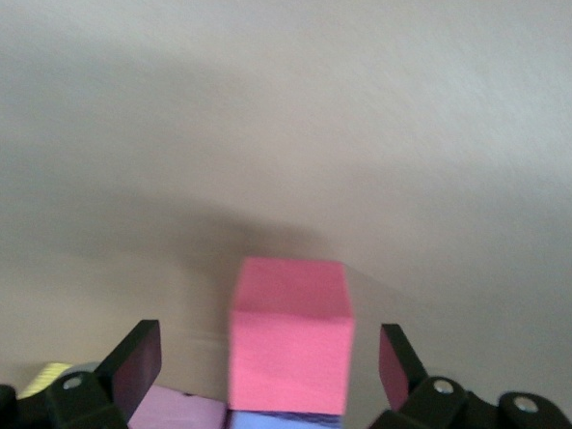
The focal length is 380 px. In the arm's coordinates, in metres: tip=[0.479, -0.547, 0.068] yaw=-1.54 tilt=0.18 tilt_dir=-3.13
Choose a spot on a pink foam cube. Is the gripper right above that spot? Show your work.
Pink foam cube: pixel (291, 348)
Going straight down, the gripper lands at: (271, 340)
Error right in the image ≈ 0.009 m
Error up in the image ≈ -0.004 m
Image right, in the arm's axes = (cos(yaw), sin(yaw)) = (cos(-1.54), sin(-1.54)) = (0.031, -1.000)
Image up, in the arm's axes = (-sin(yaw), cos(yaw)) = (1.000, 0.031)
Move = error right × image right + error up × image up = 0.009 × (0.031, -1.000) + (-0.004) × (1.000, 0.031) = (-0.004, -0.009) m
Target = tip + move = (0.479, -0.547) + (-0.004, -0.009) = (0.475, -0.556) m
Length of the move = √((-0.004)² + (-0.009)²) = 0.010 m
Lined up (within 0.02 m)? 0.010 < 0.02, so yes
